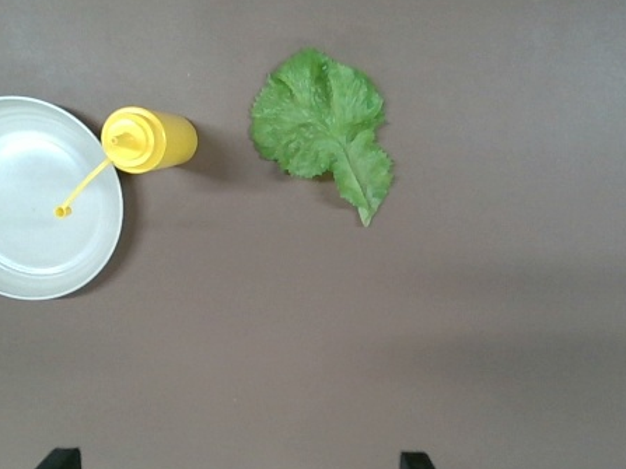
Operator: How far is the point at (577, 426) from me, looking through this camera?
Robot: about 23.0 in
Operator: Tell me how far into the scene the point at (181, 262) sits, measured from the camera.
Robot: about 21.6 in
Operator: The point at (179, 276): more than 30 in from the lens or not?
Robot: no
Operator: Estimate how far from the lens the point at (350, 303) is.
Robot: about 22.0 in
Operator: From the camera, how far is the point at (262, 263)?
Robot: about 21.7 in
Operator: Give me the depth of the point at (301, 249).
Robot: about 21.6 in
